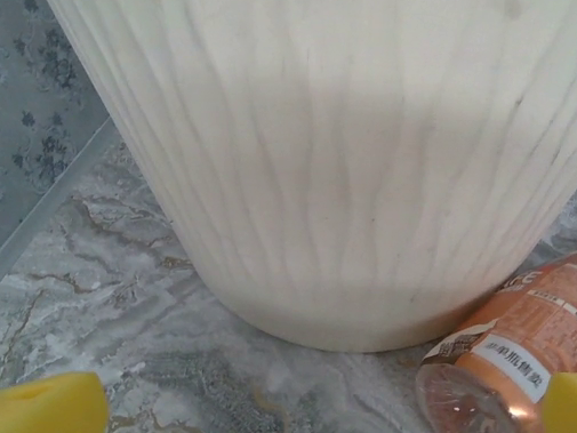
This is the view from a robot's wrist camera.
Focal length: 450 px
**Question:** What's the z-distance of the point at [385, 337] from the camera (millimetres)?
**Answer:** Approximately 210 millimetres

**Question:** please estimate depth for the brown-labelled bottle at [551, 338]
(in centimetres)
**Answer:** Approximately 16.4 centimetres

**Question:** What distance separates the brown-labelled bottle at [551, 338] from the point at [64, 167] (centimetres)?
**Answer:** Approximately 38.7 centimetres

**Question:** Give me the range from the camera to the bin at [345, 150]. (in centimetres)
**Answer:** Approximately 11.3 centimetres

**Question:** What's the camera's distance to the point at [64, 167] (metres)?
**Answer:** Approximately 0.399 metres

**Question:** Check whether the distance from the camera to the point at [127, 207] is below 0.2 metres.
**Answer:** No

